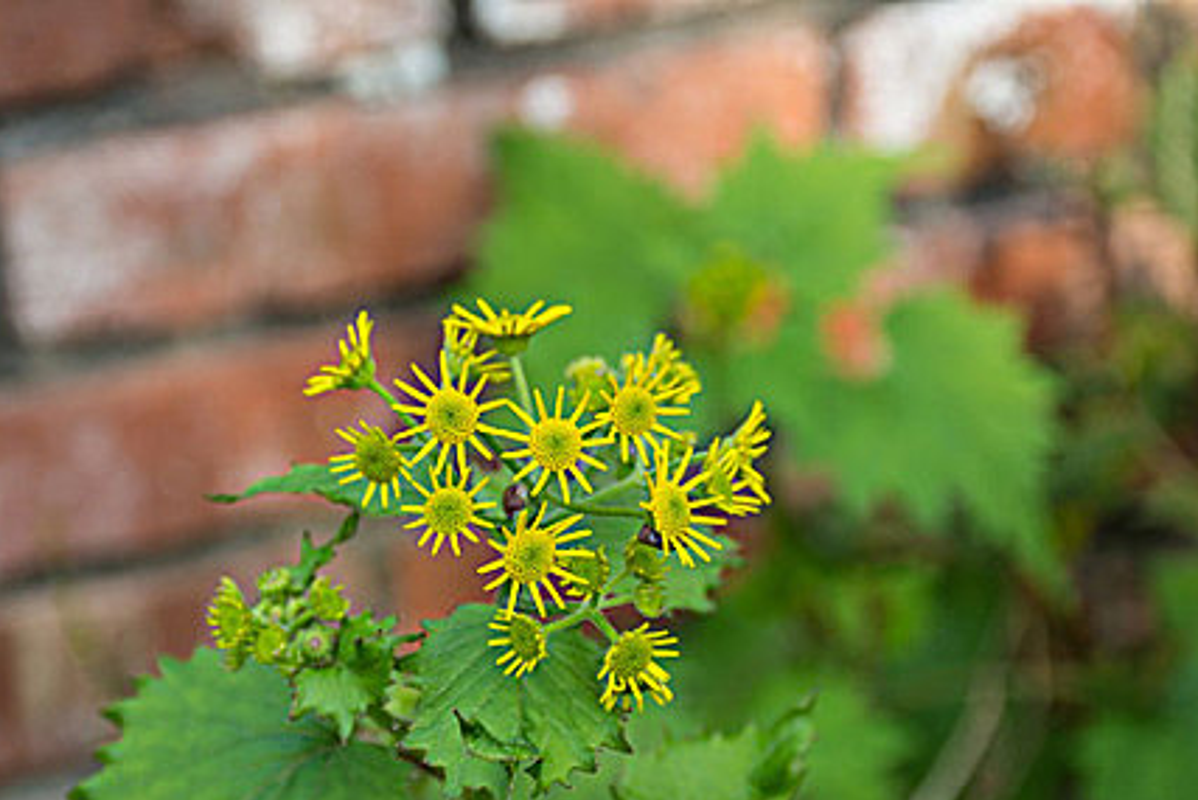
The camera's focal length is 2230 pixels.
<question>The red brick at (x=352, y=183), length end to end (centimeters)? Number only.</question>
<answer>22.3</answer>
